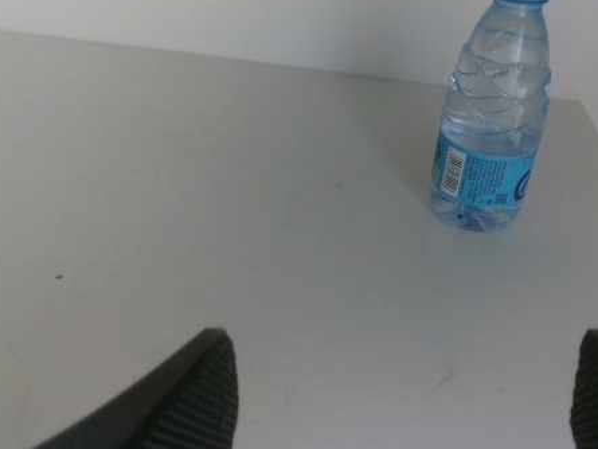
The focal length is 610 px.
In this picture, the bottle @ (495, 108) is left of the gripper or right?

right

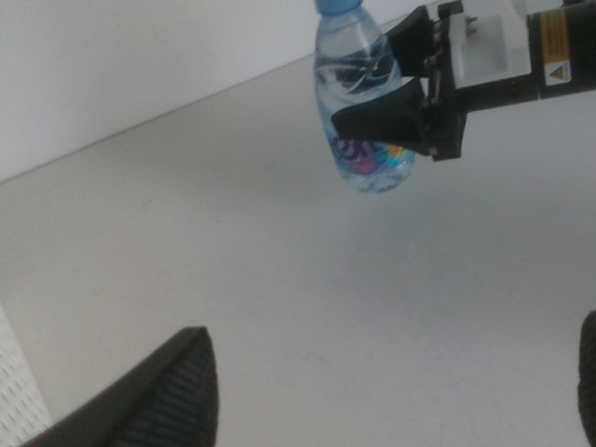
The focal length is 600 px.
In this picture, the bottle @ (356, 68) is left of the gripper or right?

left

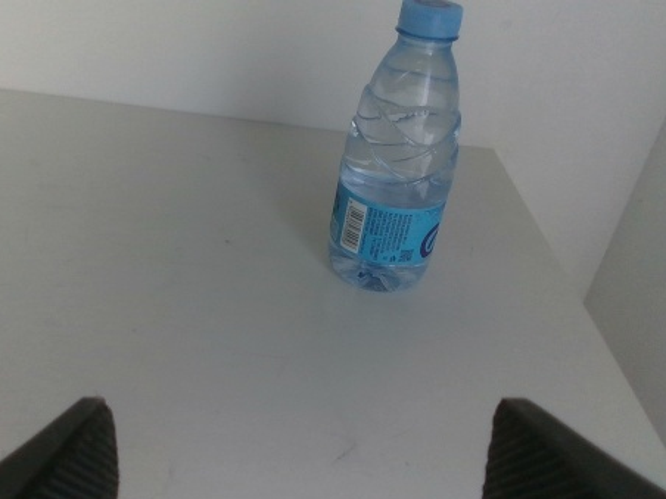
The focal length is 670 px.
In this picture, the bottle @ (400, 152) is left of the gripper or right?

right

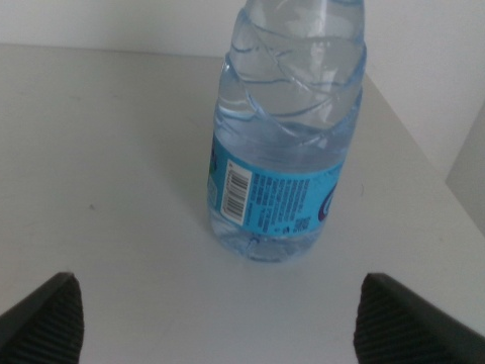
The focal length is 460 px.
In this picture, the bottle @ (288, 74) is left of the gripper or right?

right

